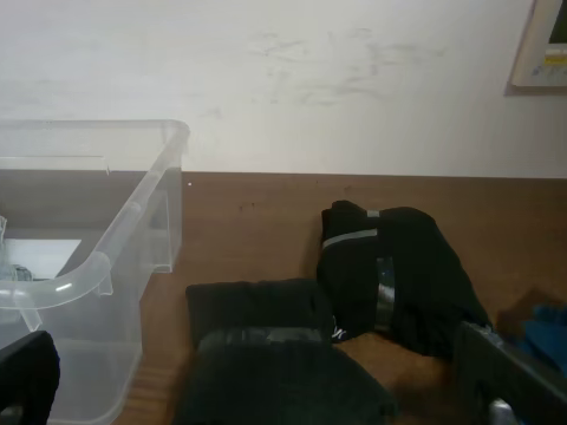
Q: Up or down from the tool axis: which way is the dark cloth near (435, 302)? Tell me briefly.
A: Move the gripper down.
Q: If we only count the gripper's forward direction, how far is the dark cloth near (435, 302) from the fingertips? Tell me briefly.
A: About 166 mm, forward only.
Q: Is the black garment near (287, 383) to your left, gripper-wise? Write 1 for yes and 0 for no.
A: 0
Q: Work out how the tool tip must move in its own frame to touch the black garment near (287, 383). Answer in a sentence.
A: It's 30 mm to the right, 126 mm down and 101 mm forward.
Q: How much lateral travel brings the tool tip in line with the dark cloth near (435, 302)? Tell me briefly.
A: I'd say 149 mm to the right.
